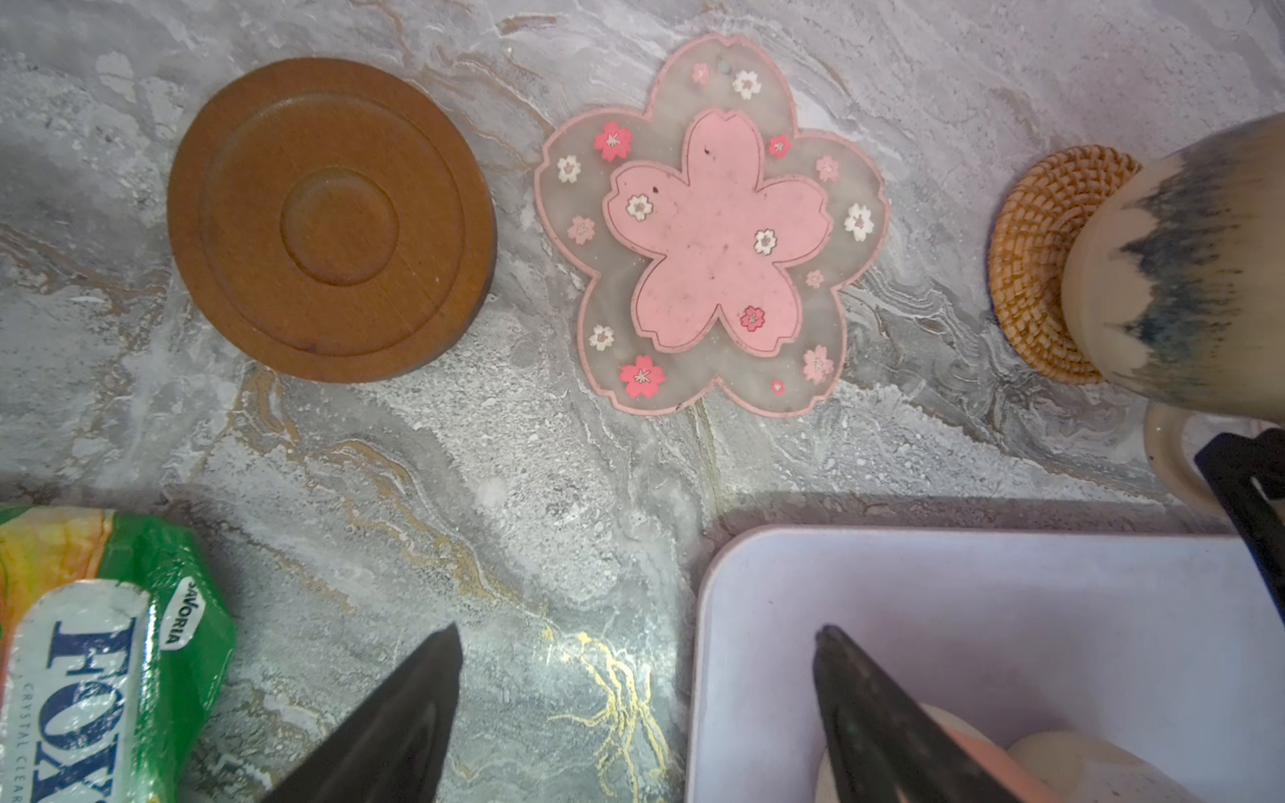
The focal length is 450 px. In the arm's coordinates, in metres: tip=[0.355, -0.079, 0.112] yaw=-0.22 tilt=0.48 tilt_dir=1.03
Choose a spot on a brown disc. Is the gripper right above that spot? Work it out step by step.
Brown disc: pixel (332, 215)
Where the gripper would land: (600, 516)
Offset right in the picture: about -0.100 m
Offset up in the picture: about 0.112 m
Picture right, in the arm's axes = (cos(yaw), sin(yaw)) = (cos(-0.22), sin(-0.22)) = (0.976, -0.218)
Picture up, in the arm's axes = (-sin(yaw), cos(yaw)) = (0.218, 0.976)
Move = offset right * picture right + offset up * picture up = -0.100 * (0.976, -0.218) + 0.112 * (0.218, 0.976) = (-0.073, 0.131) m
Target = tip + move = (0.355, -0.079) + (-0.073, 0.131) = (0.282, 0.052) m
Distance to move = sqrt((-0.073)^2 + 0.131^2) = 0.150 m
Lined up (within 0.02 m)? 0.150 >= 0.02, so no
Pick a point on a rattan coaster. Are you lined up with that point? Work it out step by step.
Rattan coaster: pixel (1059, 193)
Where the gripper would land: (600, 516)
Offset right in the picture: about 0.219 m
Offset up in the picture: about 0.137 m
Picture right, in the arm's axes = (cos(yaw), sin(yaw)) = (cos(-0.22), sin(-0.22)) = (0.976, -0.218)
Picture up, in the arm's axes = (-sin(yaw), cos(yaw)) = (0.218, 0.976)
Move = offset right * picture right + offset up * picture up = 0.219 * (0.976, -0.218) + 0.137 * (0.218, 0.976) = (0.244, 0.086) m
Target = tip + move = (0.355, -0.079) + (0.244, 0.086) = (0.599, 0.007) m
Distance to move = sqrt(0.244^2 + 0.086^2) = 0.259 m
Lined up (within 0.02 m)? 0.259 >= 0.02, so no
